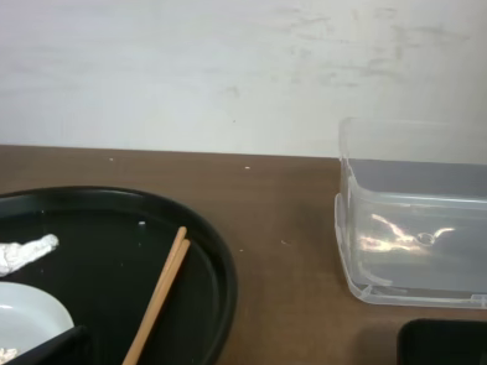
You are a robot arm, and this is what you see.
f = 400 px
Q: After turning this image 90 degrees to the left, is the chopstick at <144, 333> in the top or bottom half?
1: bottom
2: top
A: 1
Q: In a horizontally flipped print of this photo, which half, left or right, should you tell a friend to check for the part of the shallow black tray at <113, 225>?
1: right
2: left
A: 1
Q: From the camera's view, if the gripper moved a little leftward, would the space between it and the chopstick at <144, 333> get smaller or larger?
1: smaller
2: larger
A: 1
